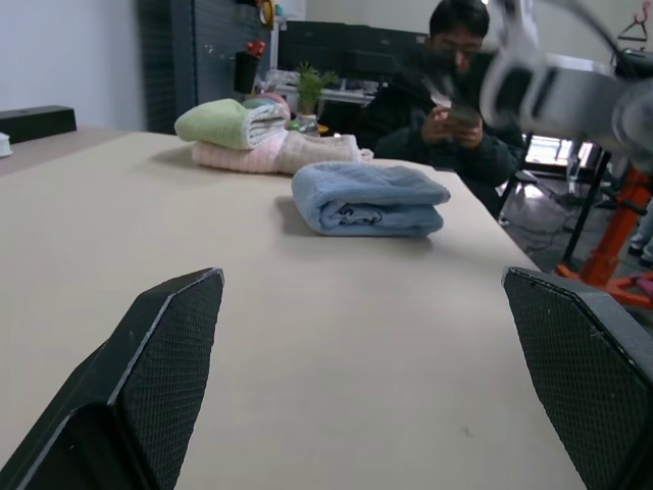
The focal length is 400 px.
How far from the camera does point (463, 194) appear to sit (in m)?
0.598

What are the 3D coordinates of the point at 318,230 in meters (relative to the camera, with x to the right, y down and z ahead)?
(-0.006, -0.016, 0.400)

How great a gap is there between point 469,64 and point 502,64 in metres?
0.036

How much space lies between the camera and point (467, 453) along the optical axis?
0.183m

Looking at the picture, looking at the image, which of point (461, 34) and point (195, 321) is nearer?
point (195, 321)

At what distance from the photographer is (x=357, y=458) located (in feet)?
0.568

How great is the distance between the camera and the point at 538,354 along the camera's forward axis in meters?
0.086

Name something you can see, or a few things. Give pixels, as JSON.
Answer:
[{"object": "person", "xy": [408, 110]}]

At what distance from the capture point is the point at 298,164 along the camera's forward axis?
1.905ft

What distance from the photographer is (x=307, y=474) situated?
0.163m

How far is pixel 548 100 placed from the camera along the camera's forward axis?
322 mm

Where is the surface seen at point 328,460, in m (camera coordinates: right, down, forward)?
(0.001, 0.091, 0.170)

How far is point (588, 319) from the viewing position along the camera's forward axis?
0.071m

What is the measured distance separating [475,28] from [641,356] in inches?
48.47

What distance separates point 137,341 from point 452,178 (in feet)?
2.224

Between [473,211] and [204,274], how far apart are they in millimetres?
487

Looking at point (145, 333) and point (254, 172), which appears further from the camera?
point (254, 172)

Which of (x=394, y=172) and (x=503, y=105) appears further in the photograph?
(x=394, y=172)
